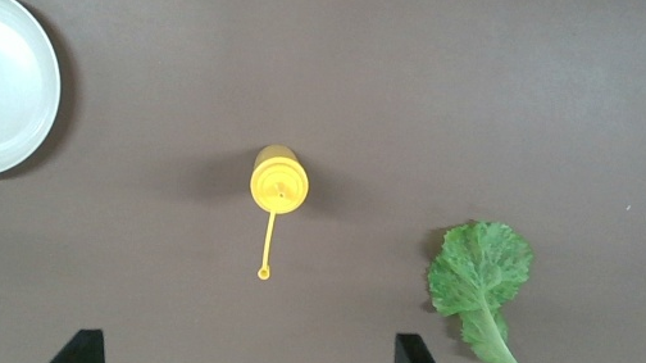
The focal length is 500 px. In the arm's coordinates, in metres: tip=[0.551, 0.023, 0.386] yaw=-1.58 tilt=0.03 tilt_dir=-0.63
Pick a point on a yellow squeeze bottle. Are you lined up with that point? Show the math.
Yellow squeeze bottle: at (278, 184)
Going straight down, the gripper lands at: (266, 209)
Gap right in the image ≈ 0.010 m
Gap up in the image ≈ 0.022 m
Image right, in the arm's axes = (cos(yaw), sin(yaw)) = (cos(-1.58), sin(-1.58)) = (-0.009, -1.000)
Image up, in the arm's axes = (-sin(yaw), cos(yaw)) = (1.000, -0.009)
Move = gap right · image right + gap up · image up = 0.010 · (-0.009, -1.000) + 0.022 · (1.000, -0.009) = (0.022, -0.010) m
Goal = tip + move = (0.551, 0.023) + (0.022, -0.010) = (0.573, 0.013) m
Distance to move = √(0.022² + (-0.010)²) = 0.024 m
Lined up (within 0.02 m)? 0.024 ≥ 0.02, so no
